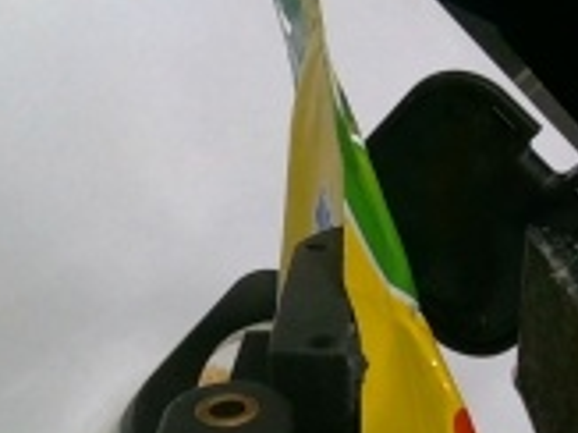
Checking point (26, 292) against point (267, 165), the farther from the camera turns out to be point (267, 165).
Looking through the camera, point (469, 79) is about 7 inches away.
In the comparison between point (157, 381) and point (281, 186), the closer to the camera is point (157, 381).
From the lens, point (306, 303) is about 4 inches away.
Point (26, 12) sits 13 inches from the camera.
